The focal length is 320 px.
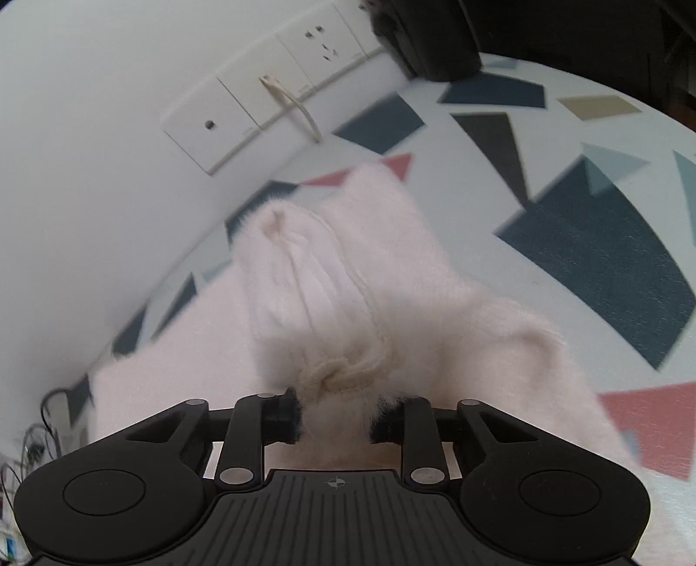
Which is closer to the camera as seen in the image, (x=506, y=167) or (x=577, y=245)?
(x=577, y=245)

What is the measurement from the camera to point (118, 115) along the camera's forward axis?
0.268 meters

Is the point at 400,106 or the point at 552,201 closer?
the point at 552,201

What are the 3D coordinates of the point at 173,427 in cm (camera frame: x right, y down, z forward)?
(-4.3, 3.4, 7.8)

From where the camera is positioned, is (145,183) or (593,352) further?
(145,183)

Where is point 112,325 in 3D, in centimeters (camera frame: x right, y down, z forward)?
(-34.6, 3.3, 43.4)

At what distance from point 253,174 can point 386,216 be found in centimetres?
25.9

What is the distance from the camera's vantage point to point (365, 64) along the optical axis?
1.079 ft

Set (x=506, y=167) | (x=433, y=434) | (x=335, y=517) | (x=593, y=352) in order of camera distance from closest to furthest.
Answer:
(x=335, y=517), (x=433, y=434), (x=593, y=352), (x=506, y=167)

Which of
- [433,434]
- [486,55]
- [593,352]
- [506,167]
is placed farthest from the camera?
[486,55]

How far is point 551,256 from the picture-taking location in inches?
6.21

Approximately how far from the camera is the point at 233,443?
70 millimetres

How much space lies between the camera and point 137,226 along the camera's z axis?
36.4cm

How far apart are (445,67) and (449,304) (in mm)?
334

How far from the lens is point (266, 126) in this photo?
347mm

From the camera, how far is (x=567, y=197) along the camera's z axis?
0.546 ft

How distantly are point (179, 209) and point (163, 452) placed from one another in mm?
382

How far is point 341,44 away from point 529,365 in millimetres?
393

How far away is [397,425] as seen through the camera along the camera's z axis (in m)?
0.085

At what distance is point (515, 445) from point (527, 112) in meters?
0.295

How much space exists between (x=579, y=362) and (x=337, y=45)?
0.399 metres

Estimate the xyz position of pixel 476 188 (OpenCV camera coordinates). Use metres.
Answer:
(0.106, -0.085, 0.213)

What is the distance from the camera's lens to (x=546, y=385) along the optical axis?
110 mm
